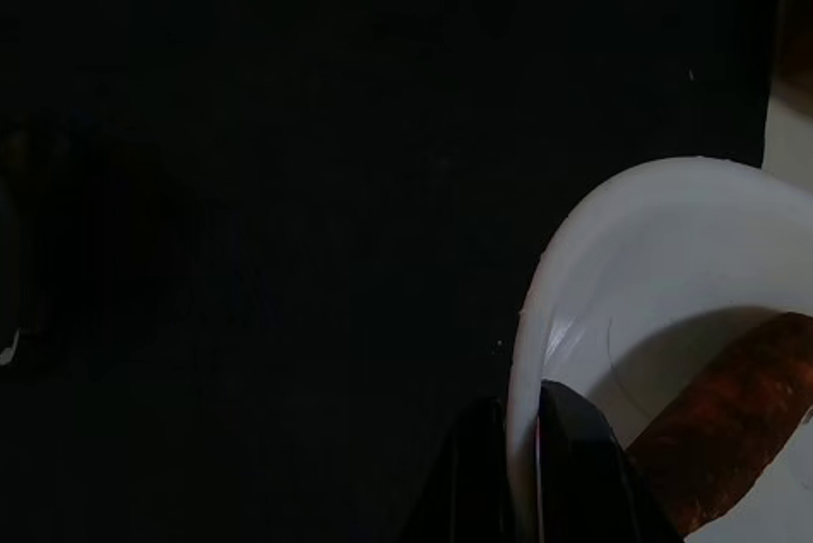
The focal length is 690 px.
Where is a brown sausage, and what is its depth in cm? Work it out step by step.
Location: (707, 446)
Endpoints: (698, 375), (776, 453)
Apparent size = √((776 − 698)² + (453 − 375)²) = 110 px
Actual size ≈ 2.2 cm
Depth = focal length × actual size ÷ apparent size = 690 × 2.2 ÷ 110 = 13.8 cm
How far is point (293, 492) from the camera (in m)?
0.613
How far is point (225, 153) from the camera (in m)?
0.545
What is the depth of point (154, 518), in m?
0.572
